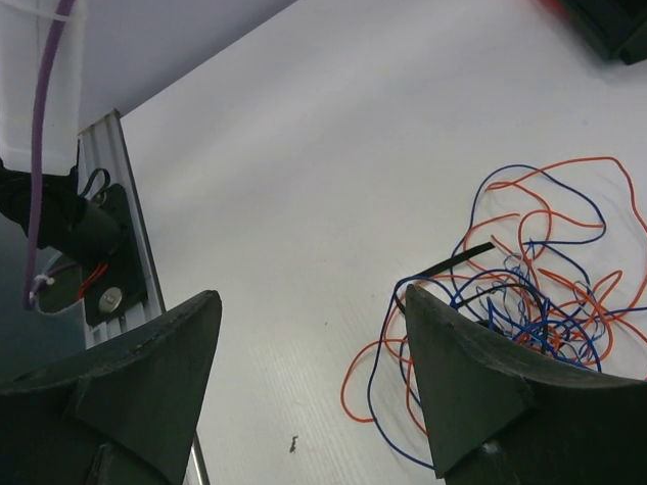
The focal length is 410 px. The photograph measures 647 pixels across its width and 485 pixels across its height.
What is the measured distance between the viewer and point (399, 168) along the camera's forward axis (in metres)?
0.386

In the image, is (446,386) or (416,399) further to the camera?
(416,399)

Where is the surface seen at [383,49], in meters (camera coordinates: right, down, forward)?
(0.073, -0.235, 0.489)

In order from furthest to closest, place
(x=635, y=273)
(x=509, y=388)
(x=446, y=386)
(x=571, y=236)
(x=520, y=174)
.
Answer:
(x=520, y=174)
(x=571, y=236)
(x=635, y=273)
(x=446, y=386)
(x=509, y=388)

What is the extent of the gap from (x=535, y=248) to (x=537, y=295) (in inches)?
2.42

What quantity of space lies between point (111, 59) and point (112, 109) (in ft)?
0.265

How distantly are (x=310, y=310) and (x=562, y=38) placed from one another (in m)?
0.367

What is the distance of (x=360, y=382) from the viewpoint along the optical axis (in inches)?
11.73

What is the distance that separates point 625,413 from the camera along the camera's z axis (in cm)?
4.4

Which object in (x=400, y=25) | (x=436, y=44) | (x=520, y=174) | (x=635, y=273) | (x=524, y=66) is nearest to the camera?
(x=635, y=273)

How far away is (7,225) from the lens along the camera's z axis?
590mm

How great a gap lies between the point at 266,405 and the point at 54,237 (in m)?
0.274

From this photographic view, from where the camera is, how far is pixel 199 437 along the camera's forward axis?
320 millimetres

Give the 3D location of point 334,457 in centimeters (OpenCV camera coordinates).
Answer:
(0.8, 15.0, 27.8)

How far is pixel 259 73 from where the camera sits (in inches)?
22.05

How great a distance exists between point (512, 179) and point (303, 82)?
29.5 centimetres

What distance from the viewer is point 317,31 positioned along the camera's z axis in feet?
1.847

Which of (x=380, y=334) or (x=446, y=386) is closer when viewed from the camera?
(x=446, y=386)

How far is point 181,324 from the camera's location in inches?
4.30

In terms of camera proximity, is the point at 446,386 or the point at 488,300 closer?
the point at 446,386

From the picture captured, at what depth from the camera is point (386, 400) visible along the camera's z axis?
28.5 centimetres

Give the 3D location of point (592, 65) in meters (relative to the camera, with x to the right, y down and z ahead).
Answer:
(0.249, -0.164, 0.369)

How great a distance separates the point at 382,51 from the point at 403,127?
13.6 cm
